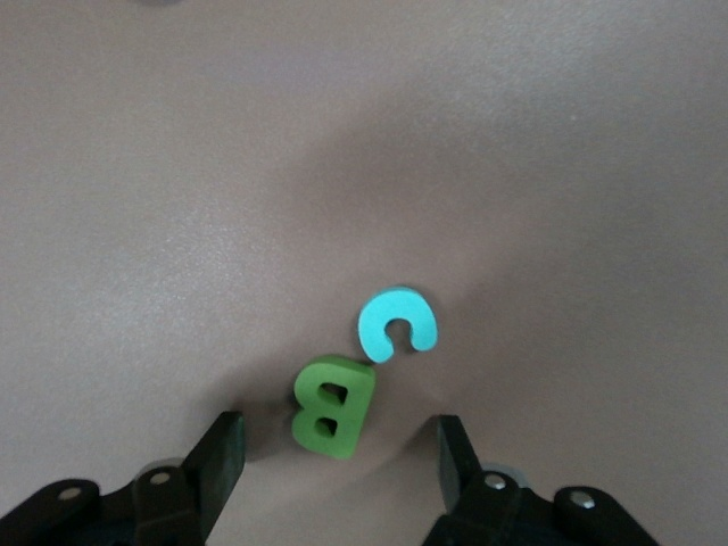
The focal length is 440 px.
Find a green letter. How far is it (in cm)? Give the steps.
Position in the image: (330, 420)
Edges: (314, 450), (343, 358)
Apparent span = sqrt((343 - 314)^2 + (450 - 358)^2) = 96 px
Actual span ≈ 3.3 cm
Depth = focal length * actual span / apparent span = 440 * 3.3 / 96 = 15.1 cm
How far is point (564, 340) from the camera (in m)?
0.150
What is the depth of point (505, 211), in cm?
14.4
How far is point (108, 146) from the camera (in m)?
0.140
